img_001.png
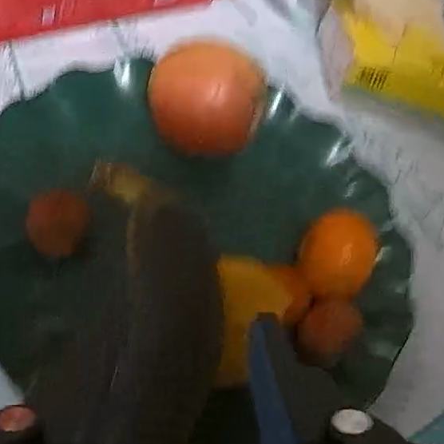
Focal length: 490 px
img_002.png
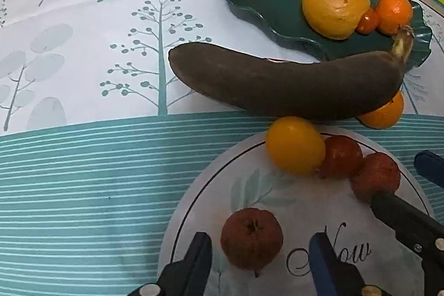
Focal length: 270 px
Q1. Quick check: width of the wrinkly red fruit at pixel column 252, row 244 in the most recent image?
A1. Maybe 32 mm.

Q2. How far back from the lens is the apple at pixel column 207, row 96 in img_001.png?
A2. About 253 mm from the camera.

